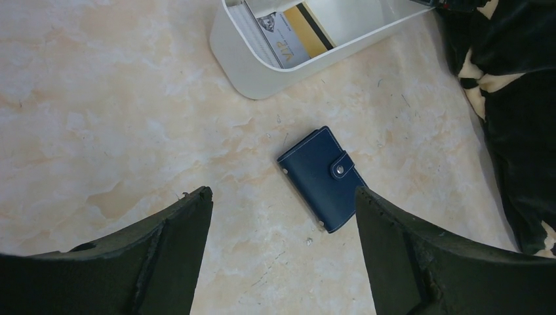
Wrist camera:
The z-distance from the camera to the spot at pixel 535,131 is 44cm.
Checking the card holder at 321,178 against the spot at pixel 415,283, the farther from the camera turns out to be the card holder at 321,178.
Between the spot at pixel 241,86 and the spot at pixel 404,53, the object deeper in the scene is the spot at pixel 404,53.
